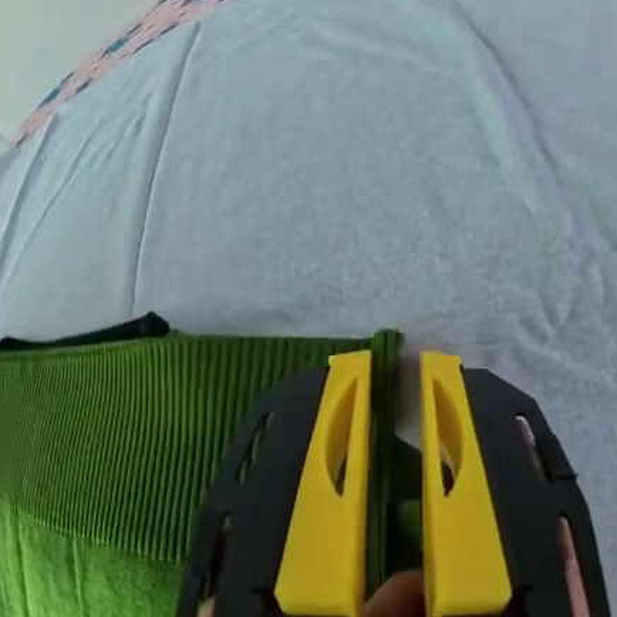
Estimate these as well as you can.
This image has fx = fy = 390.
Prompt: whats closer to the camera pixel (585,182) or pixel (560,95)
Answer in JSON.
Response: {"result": "pixel (585,182)"}

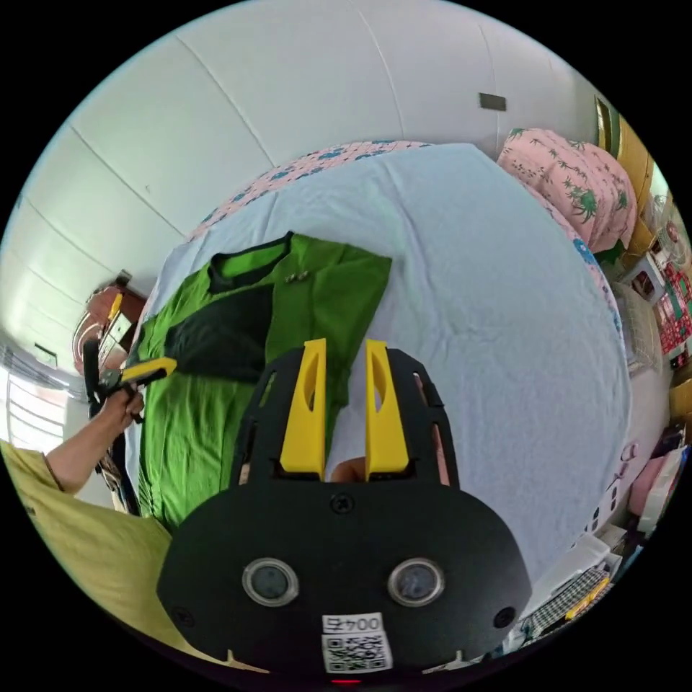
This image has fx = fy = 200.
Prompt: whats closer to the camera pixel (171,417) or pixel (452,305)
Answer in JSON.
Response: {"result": "pixel (452,305)"}

